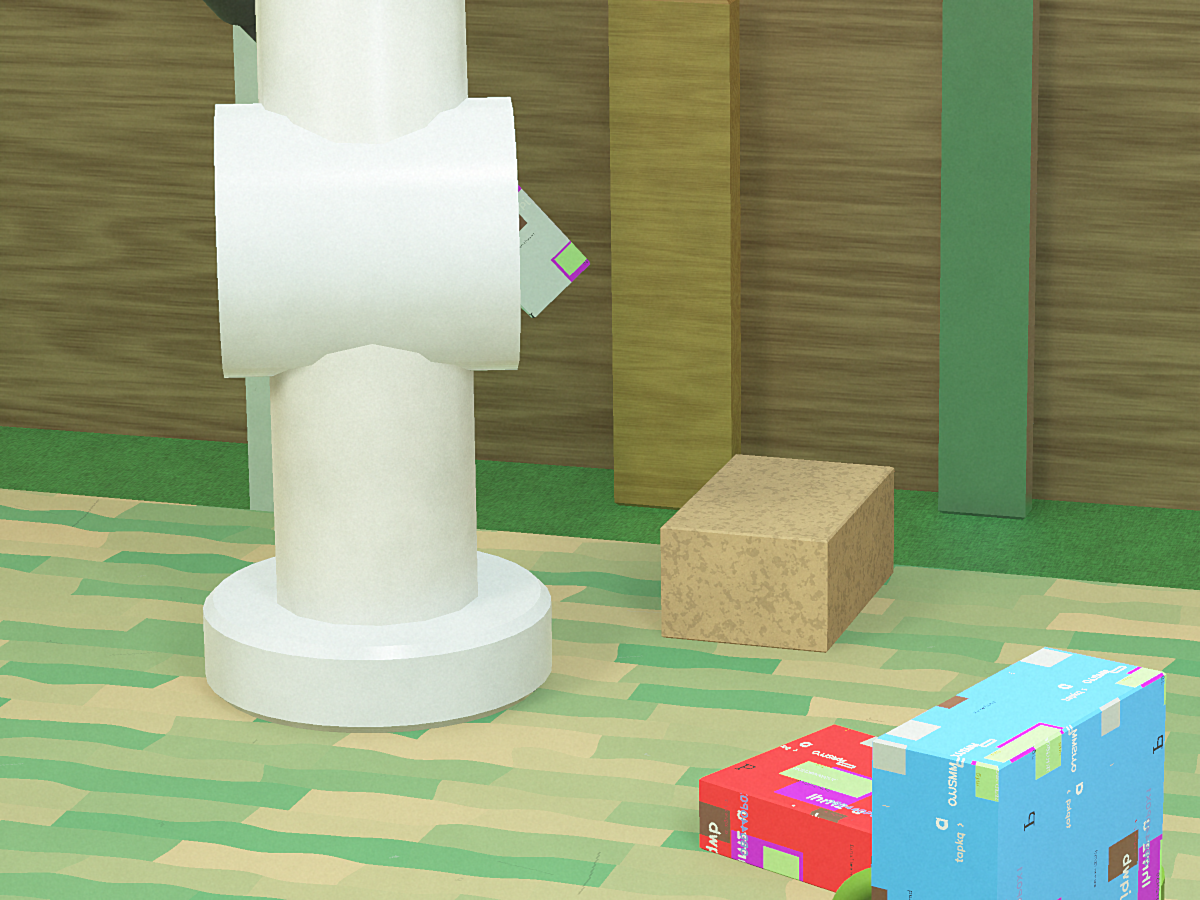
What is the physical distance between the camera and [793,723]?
1762mm

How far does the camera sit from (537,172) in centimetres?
484.5

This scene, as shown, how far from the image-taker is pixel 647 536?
4.690m

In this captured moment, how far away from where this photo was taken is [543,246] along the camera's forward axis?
2.213 metres

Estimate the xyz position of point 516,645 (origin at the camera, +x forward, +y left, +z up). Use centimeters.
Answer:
(177.3, 3.2, -7.5)

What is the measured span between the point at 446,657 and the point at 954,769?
21.92 inches

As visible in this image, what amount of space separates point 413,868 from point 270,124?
29.9 cm

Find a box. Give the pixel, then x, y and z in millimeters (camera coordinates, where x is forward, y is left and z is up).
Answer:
[777, 553], at (1834, -71, -41)

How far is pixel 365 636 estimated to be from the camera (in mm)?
1759

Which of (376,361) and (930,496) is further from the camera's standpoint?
(930,496)

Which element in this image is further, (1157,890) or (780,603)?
(780,603)

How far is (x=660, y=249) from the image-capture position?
15.404ft

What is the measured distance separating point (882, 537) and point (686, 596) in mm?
105

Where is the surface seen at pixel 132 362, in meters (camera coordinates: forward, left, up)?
(5.037, 0.512, 0.096)

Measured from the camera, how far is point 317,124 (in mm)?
1732

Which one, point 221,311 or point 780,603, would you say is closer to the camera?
point 221,311

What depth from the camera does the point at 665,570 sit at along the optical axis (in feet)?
6.073

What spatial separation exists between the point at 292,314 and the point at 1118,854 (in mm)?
547
